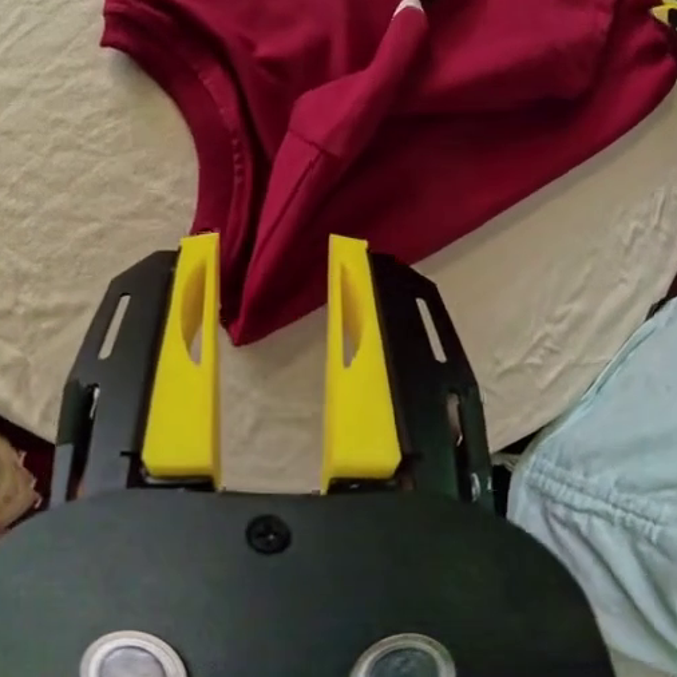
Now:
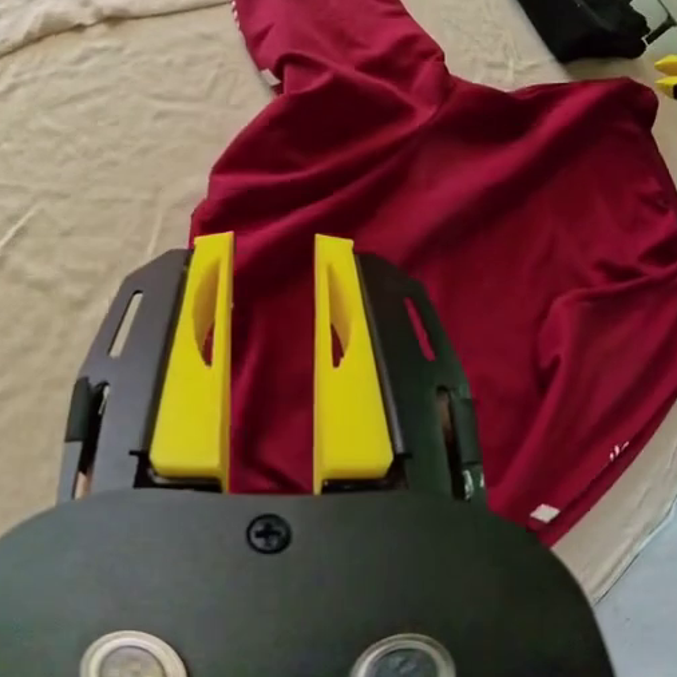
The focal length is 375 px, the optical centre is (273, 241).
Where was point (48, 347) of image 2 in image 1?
out of view
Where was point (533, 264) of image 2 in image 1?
out of view
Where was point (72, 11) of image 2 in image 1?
out of view
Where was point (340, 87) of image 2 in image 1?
out of view
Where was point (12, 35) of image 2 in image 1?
out of view
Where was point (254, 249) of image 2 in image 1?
out of view
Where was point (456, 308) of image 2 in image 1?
out of view
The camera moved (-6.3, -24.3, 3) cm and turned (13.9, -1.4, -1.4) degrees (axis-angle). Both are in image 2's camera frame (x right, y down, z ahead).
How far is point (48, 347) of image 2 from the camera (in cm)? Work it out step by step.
In image 1: out of view, so can't triangulate
Depth by eye: about 22.1 cm
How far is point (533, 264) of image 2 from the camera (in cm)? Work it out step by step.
In image 1: out of view, so can't triangulate
Depth by eye: about 28.8 cm
